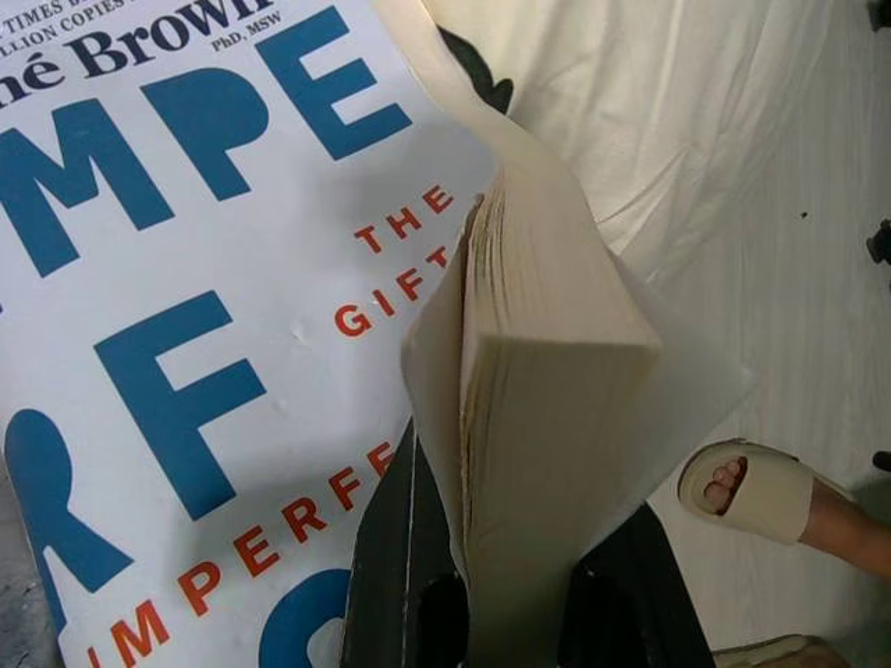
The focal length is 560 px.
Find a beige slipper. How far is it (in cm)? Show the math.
Position in the image: (771, 500)
Edge pixels: (751, 532), (779, 452)
Apparent size = √((779 - 751)² + (532 - 452)²) = 85 px
True size ≈ 10.3 cm
Depth = focal length · true size / apparent size = 560 · 10.3 / 85 = 67.9 cm
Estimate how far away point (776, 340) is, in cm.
76.3
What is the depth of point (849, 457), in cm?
78.1
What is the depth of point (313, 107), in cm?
13.5
